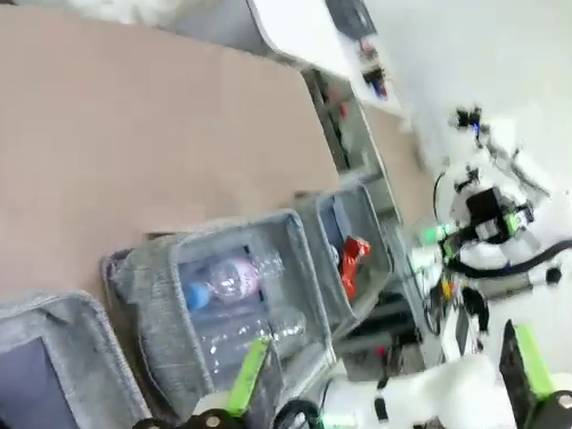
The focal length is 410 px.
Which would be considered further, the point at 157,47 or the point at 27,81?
the point at 157,47

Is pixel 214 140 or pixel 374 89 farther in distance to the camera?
pixel 374 89

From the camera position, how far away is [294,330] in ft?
2.029

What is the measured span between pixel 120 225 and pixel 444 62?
10.160ft

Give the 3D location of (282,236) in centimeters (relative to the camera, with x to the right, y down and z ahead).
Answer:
(-0.6, 3.2, 61.1)

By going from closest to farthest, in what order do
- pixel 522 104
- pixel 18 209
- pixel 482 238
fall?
pixel 18 209 < pixel 482 238 < pixel 522 104

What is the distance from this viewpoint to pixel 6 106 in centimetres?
35.8

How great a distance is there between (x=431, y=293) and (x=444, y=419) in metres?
1.243

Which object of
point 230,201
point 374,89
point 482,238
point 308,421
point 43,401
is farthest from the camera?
point 374,89

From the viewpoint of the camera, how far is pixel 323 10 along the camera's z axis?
145.7cm

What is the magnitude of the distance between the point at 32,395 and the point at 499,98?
3.268 metres

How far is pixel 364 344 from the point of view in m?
2.032

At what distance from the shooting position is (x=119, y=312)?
15.84 inches

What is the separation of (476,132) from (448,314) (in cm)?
91.9

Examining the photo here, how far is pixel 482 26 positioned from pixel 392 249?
2114 mm

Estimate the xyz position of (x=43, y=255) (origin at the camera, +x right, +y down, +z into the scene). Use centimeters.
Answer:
(-23.9, 3.8, 35.8)

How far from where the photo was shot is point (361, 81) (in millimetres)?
1903

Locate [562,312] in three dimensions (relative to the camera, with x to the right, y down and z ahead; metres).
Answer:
(2.199, 0.769, 2.716)

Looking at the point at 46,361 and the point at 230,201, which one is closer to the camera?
the point at 46,361

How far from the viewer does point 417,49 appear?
2993 mm

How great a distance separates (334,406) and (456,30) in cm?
296.8

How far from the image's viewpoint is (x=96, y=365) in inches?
13.32

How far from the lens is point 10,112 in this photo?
36.2 cm
